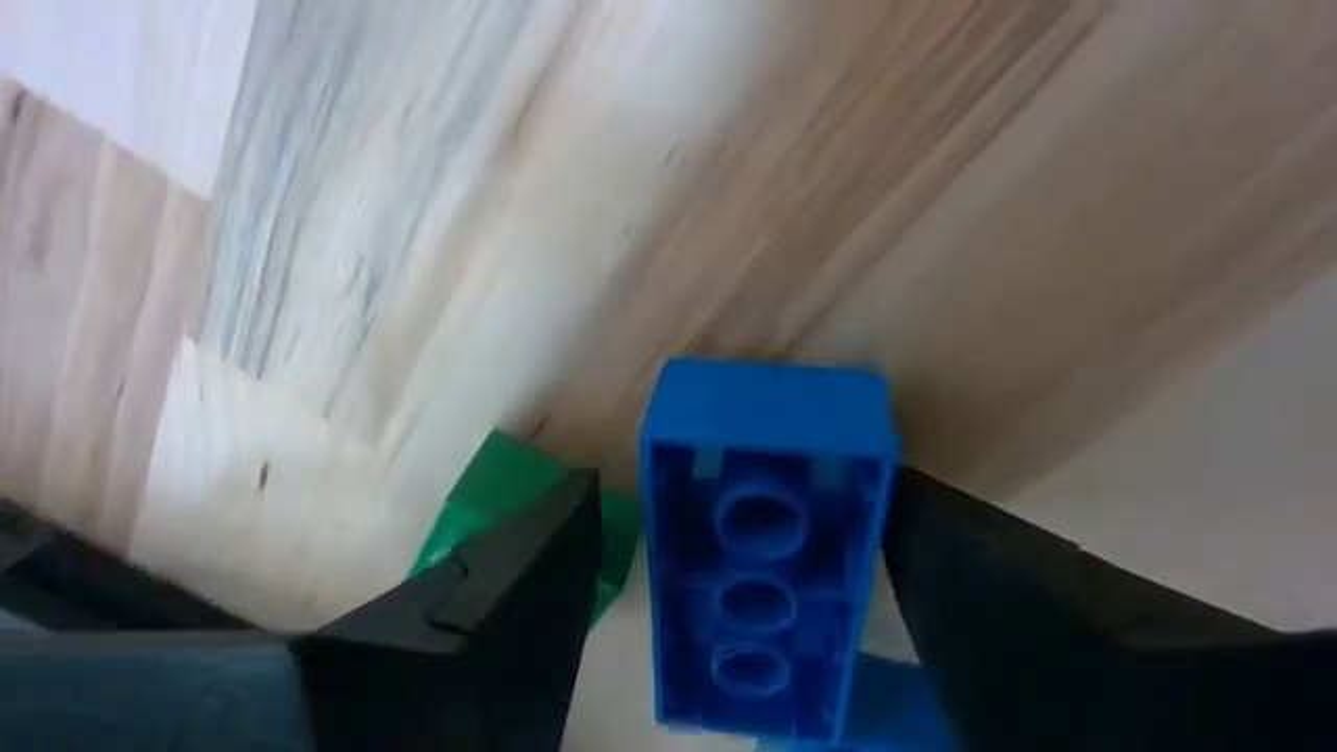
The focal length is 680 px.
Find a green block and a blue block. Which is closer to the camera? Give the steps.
Green block: at (508, 477), depth ≈ 11.7 cm
Blue block: at (767, 437), depth ≈ 8.7 cm
Comparison: 8.7 < 11.7
Answer: blue block
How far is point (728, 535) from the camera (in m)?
0.094
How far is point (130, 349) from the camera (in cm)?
12.6
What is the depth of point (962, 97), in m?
0.083
